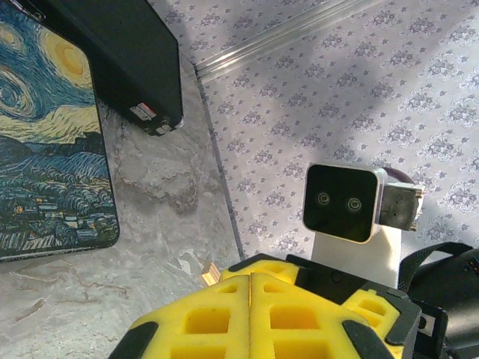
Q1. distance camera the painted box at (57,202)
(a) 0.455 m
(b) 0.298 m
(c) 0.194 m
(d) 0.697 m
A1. c

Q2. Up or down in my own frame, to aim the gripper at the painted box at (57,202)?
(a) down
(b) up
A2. a

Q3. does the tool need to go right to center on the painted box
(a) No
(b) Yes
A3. a

